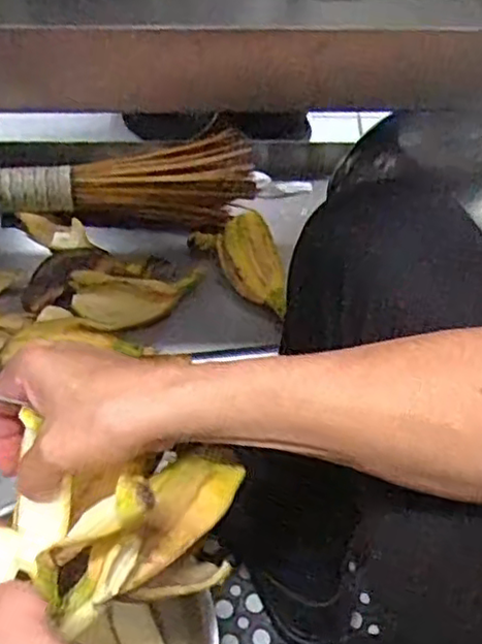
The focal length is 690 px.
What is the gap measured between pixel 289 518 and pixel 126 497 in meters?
0.403

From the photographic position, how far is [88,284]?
0.695m

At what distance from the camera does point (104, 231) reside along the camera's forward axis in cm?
78.6

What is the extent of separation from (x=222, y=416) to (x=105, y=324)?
379mm

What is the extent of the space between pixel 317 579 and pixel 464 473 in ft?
1.272

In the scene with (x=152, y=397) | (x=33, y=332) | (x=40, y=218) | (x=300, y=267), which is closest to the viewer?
(x=152, y=397)

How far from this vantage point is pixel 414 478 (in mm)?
363

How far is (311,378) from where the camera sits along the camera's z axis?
35.8 centimetres

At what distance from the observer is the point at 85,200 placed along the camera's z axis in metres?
0.773

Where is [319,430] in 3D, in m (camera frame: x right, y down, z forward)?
(0.041, 0.056, 0.360)

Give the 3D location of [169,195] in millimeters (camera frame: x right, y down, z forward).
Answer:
(-79, -139, 766)

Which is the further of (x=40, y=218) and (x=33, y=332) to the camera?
(x=40, y=218)

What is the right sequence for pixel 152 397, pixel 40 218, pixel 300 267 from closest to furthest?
pixel 152 397 < pixel 300 267 < pixel 40 218

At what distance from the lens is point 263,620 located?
2.450ft

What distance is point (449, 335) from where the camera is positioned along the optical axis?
364 mm

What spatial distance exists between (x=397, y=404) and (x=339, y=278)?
0.148m

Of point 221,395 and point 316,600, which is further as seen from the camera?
point 316,600

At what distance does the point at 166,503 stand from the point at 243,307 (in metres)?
0.366

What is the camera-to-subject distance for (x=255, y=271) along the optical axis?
74.0 centimetres

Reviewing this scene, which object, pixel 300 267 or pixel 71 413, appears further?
pixel 300 267

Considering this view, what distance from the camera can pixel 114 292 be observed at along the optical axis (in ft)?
2.311

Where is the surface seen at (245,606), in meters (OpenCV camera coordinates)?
(0.005, 0.313, 0.754)

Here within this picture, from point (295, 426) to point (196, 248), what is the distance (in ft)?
1.452
